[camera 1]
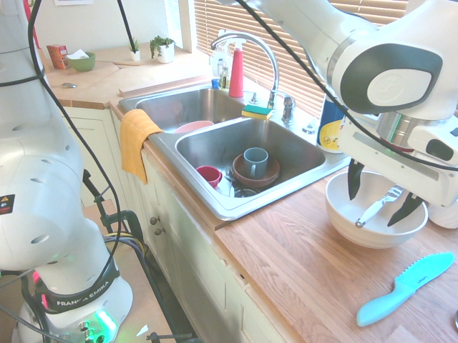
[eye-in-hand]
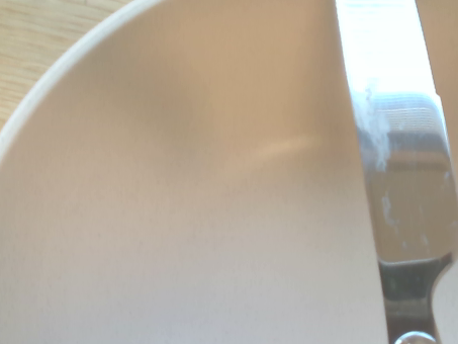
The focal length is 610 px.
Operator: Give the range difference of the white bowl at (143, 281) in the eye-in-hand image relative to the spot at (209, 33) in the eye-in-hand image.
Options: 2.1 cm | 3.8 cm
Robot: 3.8 cm
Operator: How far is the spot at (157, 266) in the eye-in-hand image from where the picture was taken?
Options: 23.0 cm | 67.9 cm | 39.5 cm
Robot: 23.0 cm
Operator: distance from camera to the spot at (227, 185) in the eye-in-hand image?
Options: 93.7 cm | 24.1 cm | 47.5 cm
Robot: 24.1 cm
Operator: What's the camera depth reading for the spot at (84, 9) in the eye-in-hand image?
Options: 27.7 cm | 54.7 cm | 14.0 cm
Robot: 27.7 cm
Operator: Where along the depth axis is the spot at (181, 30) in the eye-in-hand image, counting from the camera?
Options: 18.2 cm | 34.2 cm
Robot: 18.2 cm
